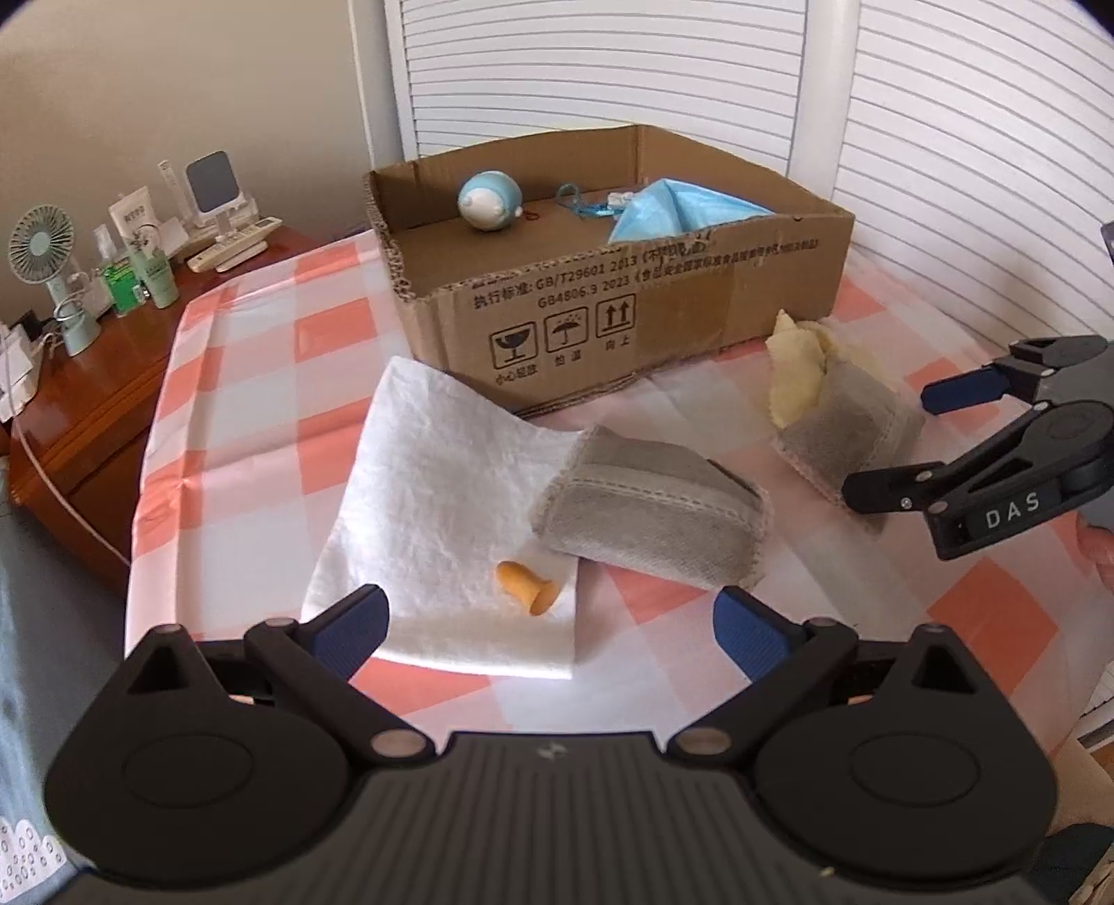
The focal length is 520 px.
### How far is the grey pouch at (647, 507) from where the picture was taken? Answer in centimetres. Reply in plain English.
Seen from the camera, the grey pouch at (647, 507) lies at a depth of 18.2 centimetres.

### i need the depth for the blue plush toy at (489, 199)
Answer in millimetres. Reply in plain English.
The z-distance from the camera to the blue plush toy at (489, 199) is 330 millimetres.

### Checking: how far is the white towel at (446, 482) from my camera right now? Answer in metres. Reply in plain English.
Seen from the camera, the white towel at (446, 482) lies at a depth of 0.194 metres.

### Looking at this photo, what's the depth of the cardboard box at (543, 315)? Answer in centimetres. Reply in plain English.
The camera sees the cardboard box at (543, 315) at a depth of 20.5 centimetres.

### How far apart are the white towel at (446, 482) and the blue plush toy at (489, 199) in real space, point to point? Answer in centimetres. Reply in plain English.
The Euclidean distance from the white towel at (446, 482) to the blue plush toy at (489, 199) measures 23.6 centimetres.

